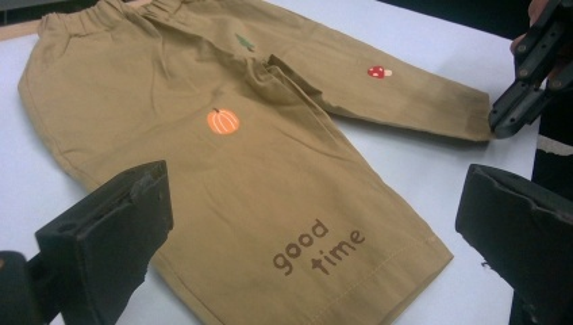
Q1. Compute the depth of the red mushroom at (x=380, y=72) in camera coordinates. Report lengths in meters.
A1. around 0.339 m

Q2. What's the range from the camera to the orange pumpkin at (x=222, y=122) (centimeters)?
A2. around 24.2 cm

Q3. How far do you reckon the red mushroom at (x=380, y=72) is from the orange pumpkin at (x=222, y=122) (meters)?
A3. around 0.203 m

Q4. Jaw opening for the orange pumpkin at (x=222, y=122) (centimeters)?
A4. around 2.5 cm

